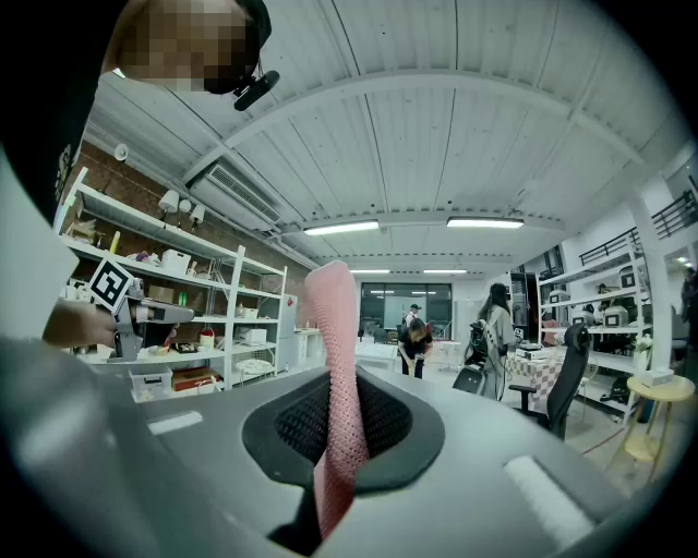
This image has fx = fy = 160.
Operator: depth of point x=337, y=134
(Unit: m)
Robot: Estimated at 1.303 m.
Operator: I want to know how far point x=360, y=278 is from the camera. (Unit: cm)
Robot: Around 571.1 cm.
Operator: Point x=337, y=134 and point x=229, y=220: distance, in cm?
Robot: Roughly 207.9 cm.
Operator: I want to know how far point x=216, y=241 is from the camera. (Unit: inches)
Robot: It's about 86.0 in away.
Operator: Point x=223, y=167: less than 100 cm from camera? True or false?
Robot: false
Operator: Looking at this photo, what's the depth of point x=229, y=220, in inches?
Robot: It's roughly 87.4 in from the lens.
